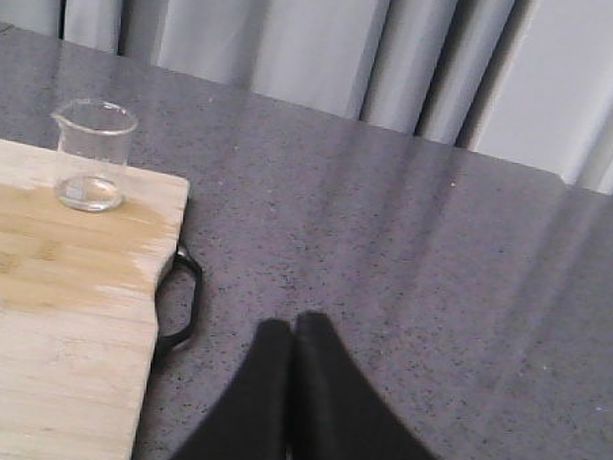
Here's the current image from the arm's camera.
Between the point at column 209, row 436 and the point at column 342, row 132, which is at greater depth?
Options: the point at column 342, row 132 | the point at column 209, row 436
the point at column 342, row 132
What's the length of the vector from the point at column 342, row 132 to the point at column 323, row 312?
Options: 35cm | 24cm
35cm
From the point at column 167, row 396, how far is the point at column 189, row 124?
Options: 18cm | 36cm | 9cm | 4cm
36cm
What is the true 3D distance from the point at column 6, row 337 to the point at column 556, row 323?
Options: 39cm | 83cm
39cm
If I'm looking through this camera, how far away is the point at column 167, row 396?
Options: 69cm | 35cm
35cm
